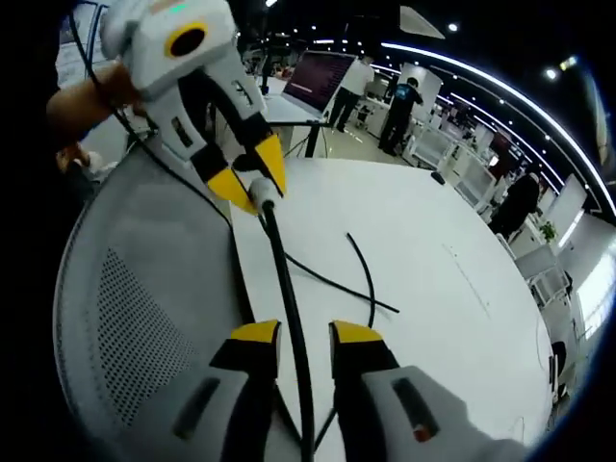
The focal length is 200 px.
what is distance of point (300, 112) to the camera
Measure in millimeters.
Approximately 584 millimeters.

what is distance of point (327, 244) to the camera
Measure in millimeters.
Approximately 422 millimeters.

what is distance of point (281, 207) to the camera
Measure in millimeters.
Approximately 467 millimeters.

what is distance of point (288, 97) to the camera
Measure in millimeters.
Approximately 677 millimeters.

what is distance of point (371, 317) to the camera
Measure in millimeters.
Approximately 322 millimeters.

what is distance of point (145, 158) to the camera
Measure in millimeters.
Approximately 172 millimeters.

